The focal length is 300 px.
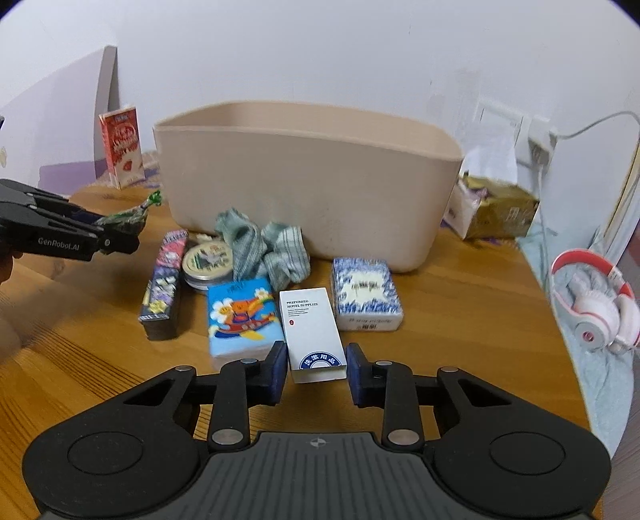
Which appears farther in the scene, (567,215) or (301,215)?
(567,215)

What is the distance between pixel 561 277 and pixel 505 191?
0.210 metres

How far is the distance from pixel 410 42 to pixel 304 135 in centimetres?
37.4

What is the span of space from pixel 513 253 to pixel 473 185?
0.106 meters

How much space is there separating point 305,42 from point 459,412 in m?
0.563

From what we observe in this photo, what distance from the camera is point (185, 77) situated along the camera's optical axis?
471 millimetres

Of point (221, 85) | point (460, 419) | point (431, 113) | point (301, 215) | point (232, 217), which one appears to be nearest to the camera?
point (460, 419)

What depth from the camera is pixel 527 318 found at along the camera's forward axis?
0.242 meters

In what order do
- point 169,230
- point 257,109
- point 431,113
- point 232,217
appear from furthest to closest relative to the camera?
1. point 431,113
2. point 257,109
3. point 169,230
4. point 232,217

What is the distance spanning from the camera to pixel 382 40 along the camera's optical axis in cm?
37.1

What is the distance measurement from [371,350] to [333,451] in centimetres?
15.8

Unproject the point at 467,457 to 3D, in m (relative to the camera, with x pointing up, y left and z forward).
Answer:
(-0.036, -0.029, 0.046)

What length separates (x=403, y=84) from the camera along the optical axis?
0.414 m

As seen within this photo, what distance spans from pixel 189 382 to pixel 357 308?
14.2cm

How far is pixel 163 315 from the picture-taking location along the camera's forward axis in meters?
0.182

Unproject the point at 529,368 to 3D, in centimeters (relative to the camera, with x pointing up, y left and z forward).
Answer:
(-7.5, -17.5, 19.6)

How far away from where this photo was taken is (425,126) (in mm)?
330

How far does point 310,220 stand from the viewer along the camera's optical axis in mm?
243

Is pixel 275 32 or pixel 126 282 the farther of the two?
pixel 275 32

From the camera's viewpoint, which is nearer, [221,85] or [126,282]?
[126,282]

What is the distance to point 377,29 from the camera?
1.184 ft

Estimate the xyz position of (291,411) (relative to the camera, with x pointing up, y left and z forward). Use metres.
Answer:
(-0.079, 0.017, 0.165)

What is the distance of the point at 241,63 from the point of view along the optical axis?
44.3 cm
